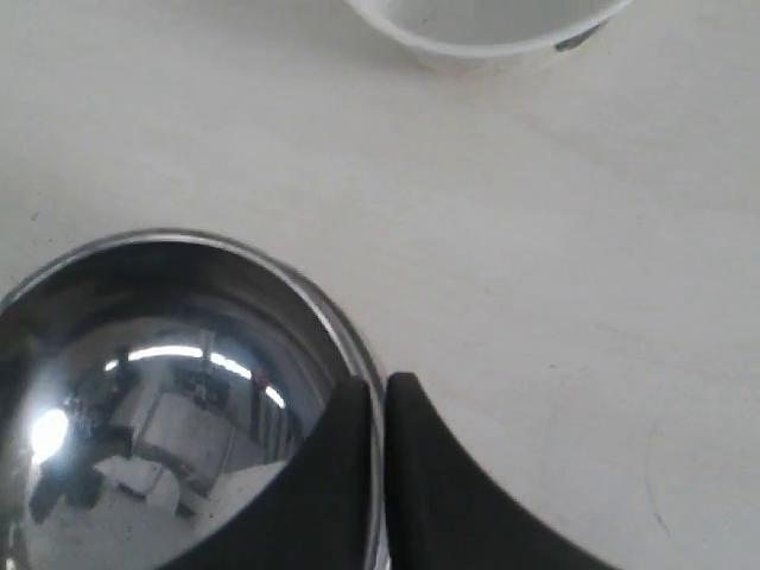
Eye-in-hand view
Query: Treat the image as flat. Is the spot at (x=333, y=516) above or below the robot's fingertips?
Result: Below.
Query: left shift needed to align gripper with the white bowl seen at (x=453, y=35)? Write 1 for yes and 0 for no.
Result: 0
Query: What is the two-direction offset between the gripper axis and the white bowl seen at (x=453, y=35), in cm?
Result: 3.7 centimeters right, 7.5 centimeters up.
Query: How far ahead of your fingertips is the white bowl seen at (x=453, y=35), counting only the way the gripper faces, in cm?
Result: Roughly 18.7 centimeters.
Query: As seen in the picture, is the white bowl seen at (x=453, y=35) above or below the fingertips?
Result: Above.
